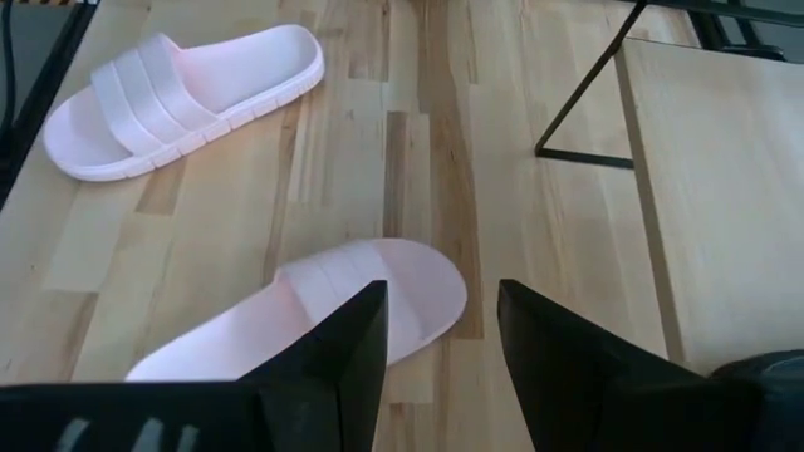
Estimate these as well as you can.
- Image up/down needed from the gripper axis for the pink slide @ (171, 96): up
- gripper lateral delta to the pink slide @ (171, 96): left by 8in
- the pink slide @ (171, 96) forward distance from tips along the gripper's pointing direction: 10in
